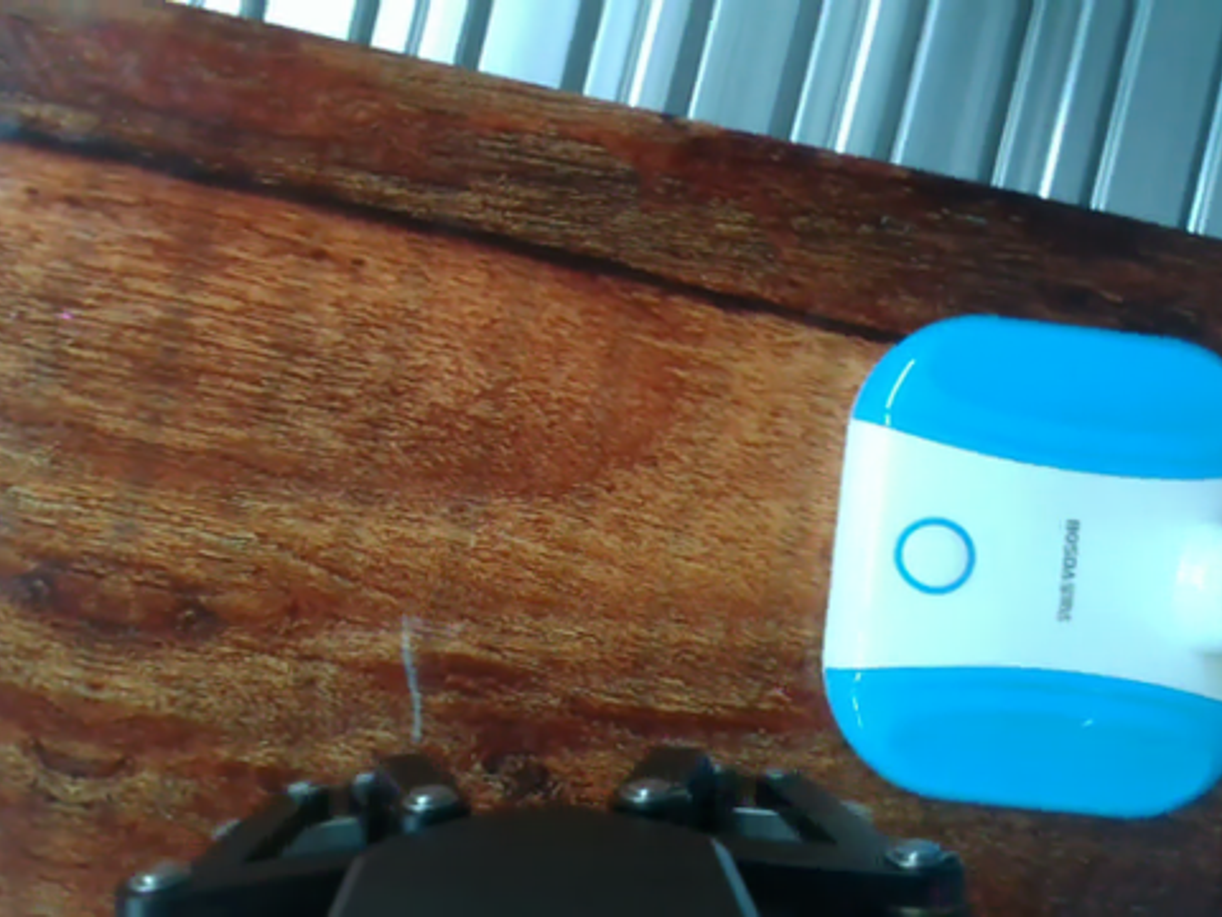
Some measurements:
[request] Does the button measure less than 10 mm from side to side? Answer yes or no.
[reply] No.
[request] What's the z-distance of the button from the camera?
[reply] 402 mm.
